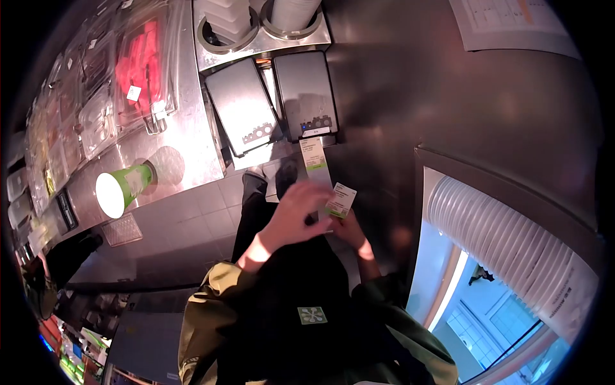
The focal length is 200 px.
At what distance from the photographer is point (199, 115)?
0.344 meters

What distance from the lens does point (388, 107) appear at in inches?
17.00

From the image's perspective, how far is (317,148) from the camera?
0.425 metres

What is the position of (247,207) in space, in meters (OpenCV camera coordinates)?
(-0.255, 0.057, 0.778)

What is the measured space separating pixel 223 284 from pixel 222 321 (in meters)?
0.080

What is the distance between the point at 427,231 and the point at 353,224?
162 millimetres

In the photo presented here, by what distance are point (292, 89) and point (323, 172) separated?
186 millimetres

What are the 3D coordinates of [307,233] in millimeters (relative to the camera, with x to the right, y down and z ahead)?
(-5, 66, 324)

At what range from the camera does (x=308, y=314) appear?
227 mm

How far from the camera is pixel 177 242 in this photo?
1.212m

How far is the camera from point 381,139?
0.479 meters

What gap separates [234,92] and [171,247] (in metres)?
1.407

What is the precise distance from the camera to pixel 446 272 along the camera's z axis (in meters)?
0.316

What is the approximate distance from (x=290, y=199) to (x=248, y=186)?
2.240 feet

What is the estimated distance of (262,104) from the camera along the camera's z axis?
34.7cm

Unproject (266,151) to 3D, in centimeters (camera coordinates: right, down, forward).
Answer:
(-13.0, -12.3, 56.5)

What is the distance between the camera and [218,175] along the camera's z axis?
0.397 metres
